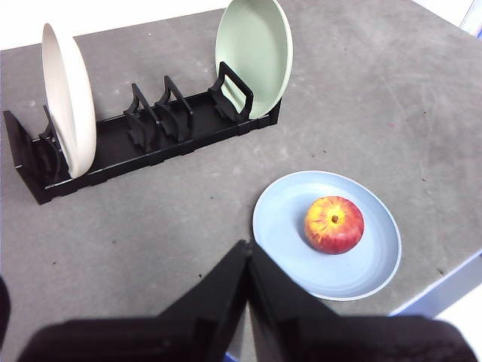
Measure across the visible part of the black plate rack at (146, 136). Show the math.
Real size ~ 12.8 cm
Opposite edges: (136, 85), (154, 164)
Size in the image = sqrt((154 - 136)**2 + (164 - 85)**2) = 81 px
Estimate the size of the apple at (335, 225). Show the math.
Real size ~ 7.5 cm
Opposite edges: (304, 225), (364, 225)
Size in the image = 364 - 304 = 60 px
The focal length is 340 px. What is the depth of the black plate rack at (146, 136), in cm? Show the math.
Depth = focal length * real size / size in the image = 340 * 12.8 / 81 = 53.7 cm
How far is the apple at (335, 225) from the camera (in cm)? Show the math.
Depth = focal length * real size / size in the image = 340 * 7.5 / 60 = 42.5 cm
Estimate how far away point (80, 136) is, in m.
0.405
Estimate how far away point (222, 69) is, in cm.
60.0
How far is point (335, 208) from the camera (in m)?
0.441
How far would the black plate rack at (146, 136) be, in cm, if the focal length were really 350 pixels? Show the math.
Depth = focal length * real size / size in the image = 350 * 12.8 / 81 = 55.3 cm
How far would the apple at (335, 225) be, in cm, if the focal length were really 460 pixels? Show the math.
Depth = focal length * real size / size in the image = 460 * 7.5 / 60 = 57.5 cm
